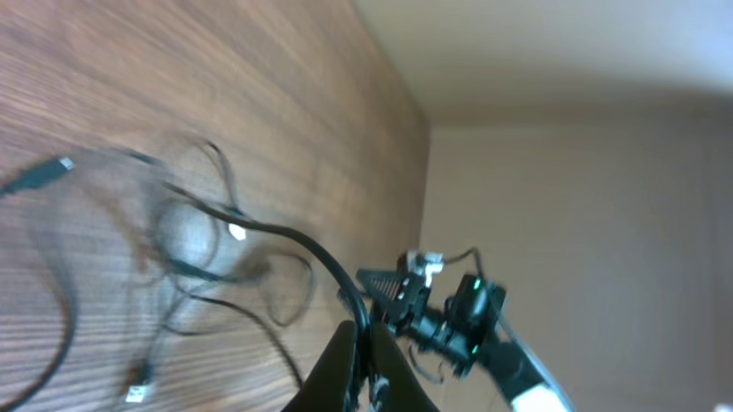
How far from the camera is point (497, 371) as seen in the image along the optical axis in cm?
46.2

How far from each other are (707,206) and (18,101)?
1.123 meters

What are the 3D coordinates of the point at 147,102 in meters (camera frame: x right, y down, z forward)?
(-0.188, -0.090, 0.316)

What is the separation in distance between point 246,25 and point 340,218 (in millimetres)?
325

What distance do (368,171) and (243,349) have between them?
0.399m

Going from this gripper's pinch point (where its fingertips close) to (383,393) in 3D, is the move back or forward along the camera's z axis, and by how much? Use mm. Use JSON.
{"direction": "back", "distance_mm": 36}

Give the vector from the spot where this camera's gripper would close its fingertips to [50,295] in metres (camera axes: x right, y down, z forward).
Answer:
(-0.222, 0.029, 0.164)

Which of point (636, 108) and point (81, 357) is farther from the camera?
point (636, 108)

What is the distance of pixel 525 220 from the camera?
3.129ft

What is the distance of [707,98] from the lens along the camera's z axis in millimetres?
794

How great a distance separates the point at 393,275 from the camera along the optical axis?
1.605 ft

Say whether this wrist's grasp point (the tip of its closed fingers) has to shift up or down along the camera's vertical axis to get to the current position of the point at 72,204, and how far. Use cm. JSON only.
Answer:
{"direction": "up", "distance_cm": 3.6}

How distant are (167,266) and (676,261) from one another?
38.69 inches

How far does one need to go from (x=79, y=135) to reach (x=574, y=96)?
0.921 meters

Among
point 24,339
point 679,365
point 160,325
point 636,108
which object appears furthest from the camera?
point 636,108

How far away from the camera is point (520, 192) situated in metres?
0.973

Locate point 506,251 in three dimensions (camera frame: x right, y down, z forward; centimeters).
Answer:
(36.1, 11.4, 95.8)

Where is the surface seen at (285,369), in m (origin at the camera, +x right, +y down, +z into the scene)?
(-0.113, 0.225, 0.512)

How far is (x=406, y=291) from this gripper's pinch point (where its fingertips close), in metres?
0.392

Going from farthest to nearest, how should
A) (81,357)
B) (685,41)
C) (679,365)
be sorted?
(679,365) → (685,41) → (81,357)

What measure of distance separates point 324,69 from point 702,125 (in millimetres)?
872

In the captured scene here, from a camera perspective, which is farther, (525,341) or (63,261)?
(525,341)

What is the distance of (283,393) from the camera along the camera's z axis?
20.07 inches

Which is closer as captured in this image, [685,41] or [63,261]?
[63,261]

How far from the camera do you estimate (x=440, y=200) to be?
1.062 m

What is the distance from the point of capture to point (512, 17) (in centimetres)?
63.6

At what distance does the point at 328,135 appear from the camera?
583mm
